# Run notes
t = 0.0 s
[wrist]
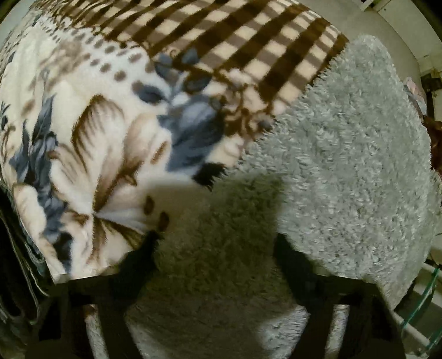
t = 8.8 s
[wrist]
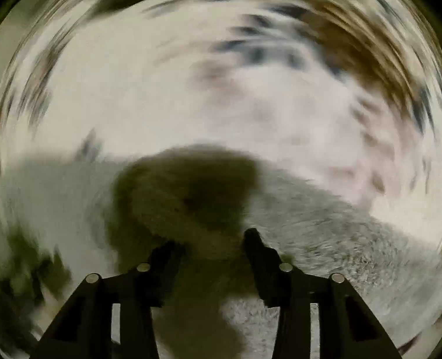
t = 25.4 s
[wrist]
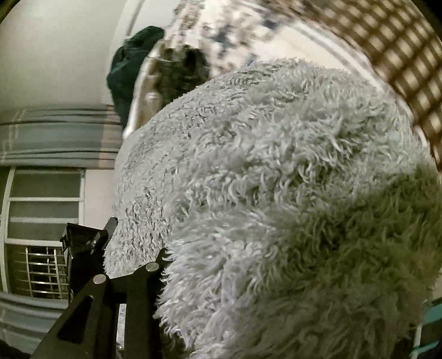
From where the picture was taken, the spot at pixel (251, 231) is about 0.068 metres away.
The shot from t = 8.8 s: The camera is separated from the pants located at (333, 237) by 0.131 metres.
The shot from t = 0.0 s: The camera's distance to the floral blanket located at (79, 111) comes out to 0.112 metres.
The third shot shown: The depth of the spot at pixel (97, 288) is 0.058 metres.
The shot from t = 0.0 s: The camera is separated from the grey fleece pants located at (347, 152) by 0.123 metres.
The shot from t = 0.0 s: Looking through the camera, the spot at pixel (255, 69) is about 0.119 metres away.
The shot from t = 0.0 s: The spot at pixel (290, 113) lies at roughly 0.122 metres from the camera.
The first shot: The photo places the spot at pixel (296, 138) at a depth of 0.123 metres.
